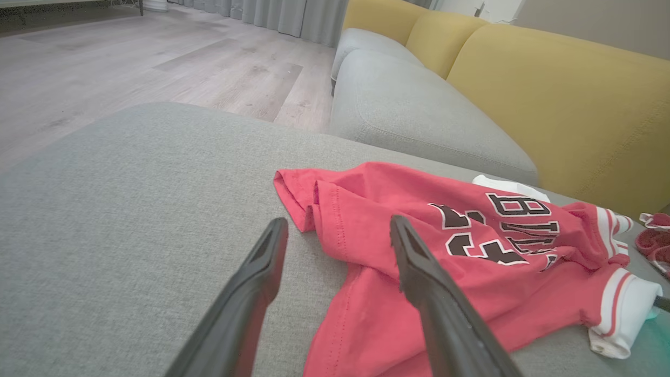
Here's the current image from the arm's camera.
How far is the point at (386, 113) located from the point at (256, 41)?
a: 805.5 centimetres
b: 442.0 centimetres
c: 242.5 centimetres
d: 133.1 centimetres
c
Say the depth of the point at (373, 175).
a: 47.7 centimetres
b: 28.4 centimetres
b
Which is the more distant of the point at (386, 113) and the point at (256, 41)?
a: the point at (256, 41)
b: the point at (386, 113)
a
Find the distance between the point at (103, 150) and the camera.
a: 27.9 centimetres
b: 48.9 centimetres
a
